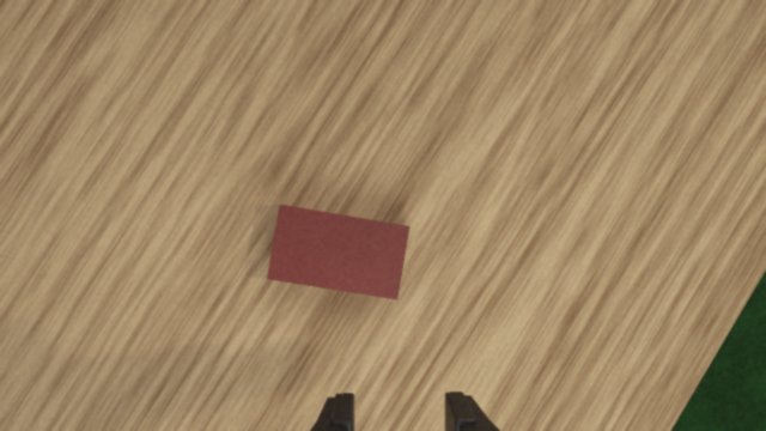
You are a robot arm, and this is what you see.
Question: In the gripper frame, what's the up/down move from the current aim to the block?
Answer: Estimate: 5.3 centimeters up.

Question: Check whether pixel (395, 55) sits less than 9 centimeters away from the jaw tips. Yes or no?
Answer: No.

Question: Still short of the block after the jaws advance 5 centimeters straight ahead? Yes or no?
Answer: Yes.

